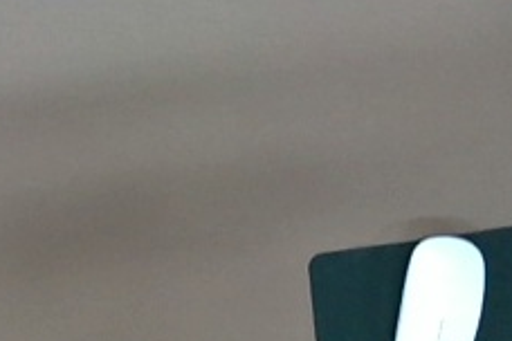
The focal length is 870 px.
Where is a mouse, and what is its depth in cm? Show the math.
Position in the image: (443, 297)
Edges: (403, 300), (478, 315)
Span in pixels = sqrt((478 - 403)^2 + (315 - 300)^2) = 76 px
Actual span: about 5.8 cm
Depth = focal length * actual span / span in pixels = 870 * 5.8 / 76 = 66.4 cm
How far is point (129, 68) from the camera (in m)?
0.61
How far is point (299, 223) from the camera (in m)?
0.64
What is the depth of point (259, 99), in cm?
61.6
